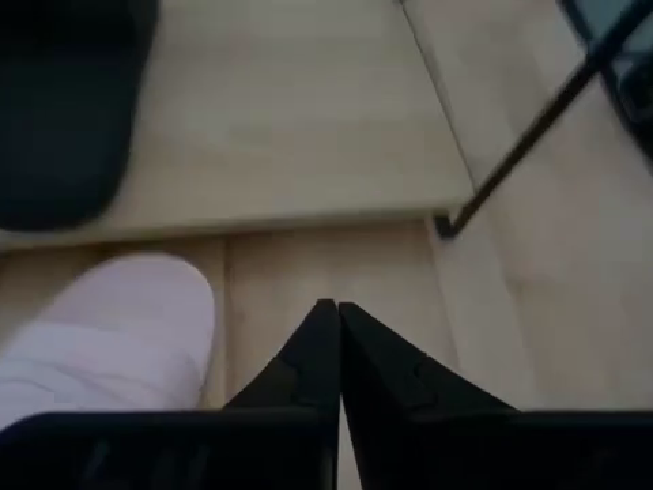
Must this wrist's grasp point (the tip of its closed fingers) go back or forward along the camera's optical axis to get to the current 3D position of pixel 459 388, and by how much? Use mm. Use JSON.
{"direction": "back", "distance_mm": 45}

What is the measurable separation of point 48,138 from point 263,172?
116 mm

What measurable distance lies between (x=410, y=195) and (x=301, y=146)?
0.072 meters

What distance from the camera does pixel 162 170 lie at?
25.1cm

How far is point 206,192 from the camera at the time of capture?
0.812 ft

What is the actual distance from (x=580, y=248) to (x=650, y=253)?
2.10 inches

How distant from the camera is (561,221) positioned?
13.28 inches

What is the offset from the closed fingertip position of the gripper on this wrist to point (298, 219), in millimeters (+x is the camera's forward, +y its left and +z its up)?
(141, 19, 34)

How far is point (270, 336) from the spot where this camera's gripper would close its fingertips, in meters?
0.164

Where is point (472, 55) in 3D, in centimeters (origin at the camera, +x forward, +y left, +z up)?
(41.4, -13.4, 17.5)

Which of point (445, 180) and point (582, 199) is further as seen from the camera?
point (582, 199)

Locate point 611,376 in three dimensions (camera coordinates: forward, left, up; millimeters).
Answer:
(285, -178, -82)

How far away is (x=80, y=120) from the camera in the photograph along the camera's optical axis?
233 millimetres

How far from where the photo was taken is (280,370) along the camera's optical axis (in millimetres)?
68

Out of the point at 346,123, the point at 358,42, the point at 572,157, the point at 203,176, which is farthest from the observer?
the point at 572,157

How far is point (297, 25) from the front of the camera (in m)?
0.326

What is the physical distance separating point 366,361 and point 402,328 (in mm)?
211

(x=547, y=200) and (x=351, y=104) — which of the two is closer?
(x=351, y=104)

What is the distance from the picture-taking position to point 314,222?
10.01 inches

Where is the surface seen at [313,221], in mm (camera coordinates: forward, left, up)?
(253, 8, 14)

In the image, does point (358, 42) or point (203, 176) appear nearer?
point (203, 176)

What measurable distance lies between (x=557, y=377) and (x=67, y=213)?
299 mm

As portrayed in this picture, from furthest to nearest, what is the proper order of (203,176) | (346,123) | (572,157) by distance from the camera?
1. (572,157)
2. (346,123)
3. (203,176)

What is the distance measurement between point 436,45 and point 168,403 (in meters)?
0.379

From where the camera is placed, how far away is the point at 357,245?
0.995 ft

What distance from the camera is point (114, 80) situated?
252mm

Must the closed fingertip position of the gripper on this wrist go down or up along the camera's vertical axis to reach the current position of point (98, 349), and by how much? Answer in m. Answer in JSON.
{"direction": "down", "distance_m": 0.030}
